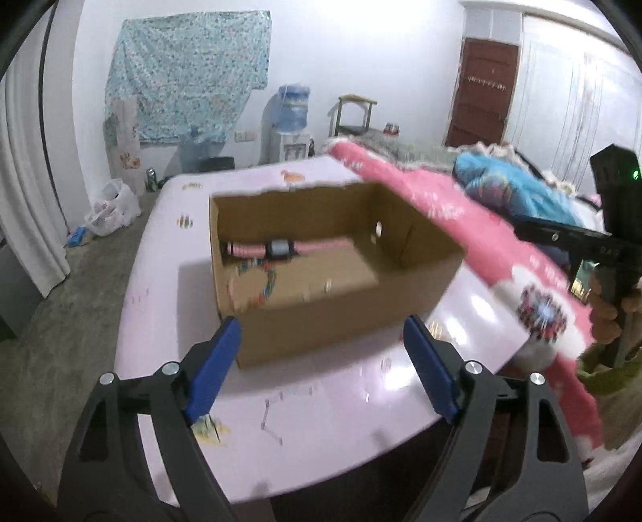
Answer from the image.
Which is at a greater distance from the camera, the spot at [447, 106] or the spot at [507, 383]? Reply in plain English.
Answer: The more distant is the spot at [447, 106].
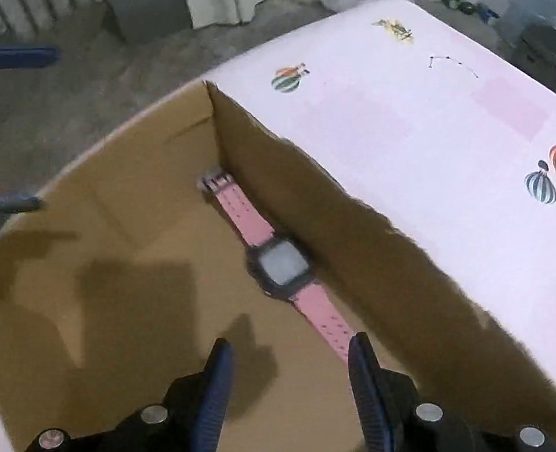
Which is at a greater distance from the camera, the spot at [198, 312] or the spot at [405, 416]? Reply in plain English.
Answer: The more distant is the spot at [198, 312].
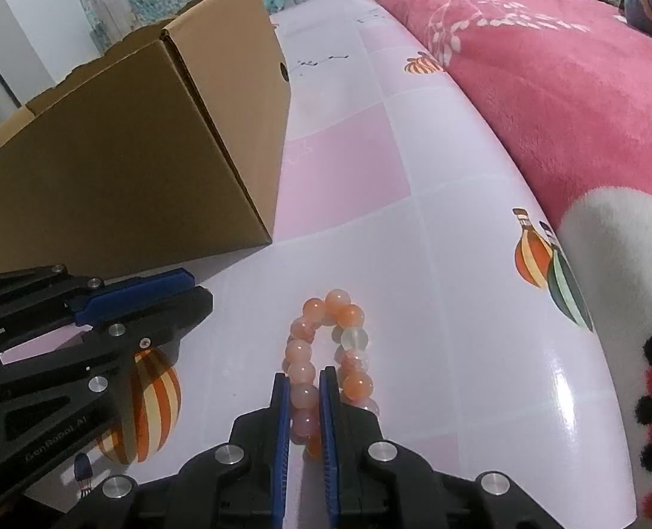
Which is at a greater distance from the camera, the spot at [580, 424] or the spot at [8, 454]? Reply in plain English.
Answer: The more distant is the spot at [580, 424].
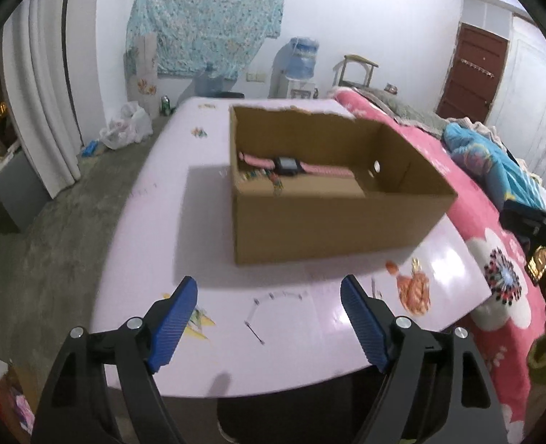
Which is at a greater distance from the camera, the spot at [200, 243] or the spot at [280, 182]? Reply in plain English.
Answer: The more distant is the spot at [280, 182].
